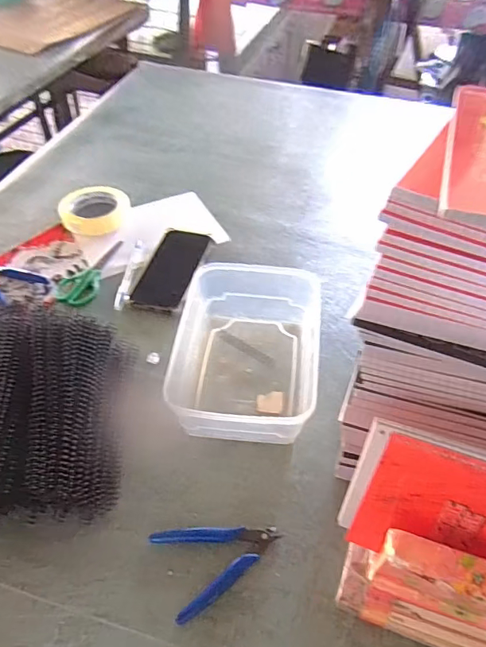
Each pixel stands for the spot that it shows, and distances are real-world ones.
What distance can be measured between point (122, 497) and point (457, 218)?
0.388 meters

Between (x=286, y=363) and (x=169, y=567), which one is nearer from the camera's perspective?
(x=169, y=567)

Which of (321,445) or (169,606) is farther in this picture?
(321,445)

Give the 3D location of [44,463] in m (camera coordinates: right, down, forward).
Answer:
(-0.185, 0.134, 0.432)

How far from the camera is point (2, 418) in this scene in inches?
18.20

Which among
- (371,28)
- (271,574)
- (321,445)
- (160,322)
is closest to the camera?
(271,574)

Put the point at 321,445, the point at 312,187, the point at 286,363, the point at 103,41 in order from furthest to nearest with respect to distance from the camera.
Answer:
the point at 103,41, the point at 312,187, the point at 286,363, the point at 321,445

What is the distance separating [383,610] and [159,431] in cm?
29.3

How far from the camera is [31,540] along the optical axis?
43.9 centimetres

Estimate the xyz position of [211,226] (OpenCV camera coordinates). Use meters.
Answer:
(-0.049, -0.145, 0.804)

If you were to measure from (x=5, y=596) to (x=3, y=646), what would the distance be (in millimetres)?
45

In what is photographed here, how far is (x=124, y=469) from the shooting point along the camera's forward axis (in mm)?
486

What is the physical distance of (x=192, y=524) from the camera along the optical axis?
1.474 ft

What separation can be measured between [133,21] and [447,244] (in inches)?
95.13

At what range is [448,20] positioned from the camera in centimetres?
188.2

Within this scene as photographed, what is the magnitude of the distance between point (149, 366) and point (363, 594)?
362 millimetres

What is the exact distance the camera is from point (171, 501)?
46.3cm

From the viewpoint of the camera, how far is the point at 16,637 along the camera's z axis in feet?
1.232

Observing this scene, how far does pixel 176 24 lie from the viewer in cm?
244.6

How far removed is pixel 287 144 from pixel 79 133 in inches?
16.66

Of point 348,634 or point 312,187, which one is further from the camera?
point 312,187

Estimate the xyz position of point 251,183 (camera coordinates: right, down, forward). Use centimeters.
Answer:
(1.9, -24.4, 93.7)

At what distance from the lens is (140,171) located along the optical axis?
3.085 feet
